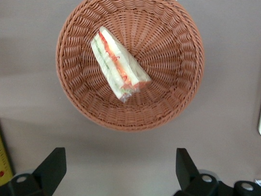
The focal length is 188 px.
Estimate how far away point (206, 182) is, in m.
0.099
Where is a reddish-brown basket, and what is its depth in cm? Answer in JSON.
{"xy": [183, 29], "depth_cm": 35.4}
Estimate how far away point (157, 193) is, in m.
0.563
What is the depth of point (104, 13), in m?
0.369
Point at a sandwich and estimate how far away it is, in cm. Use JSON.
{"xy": [118, 66], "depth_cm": 32.2}
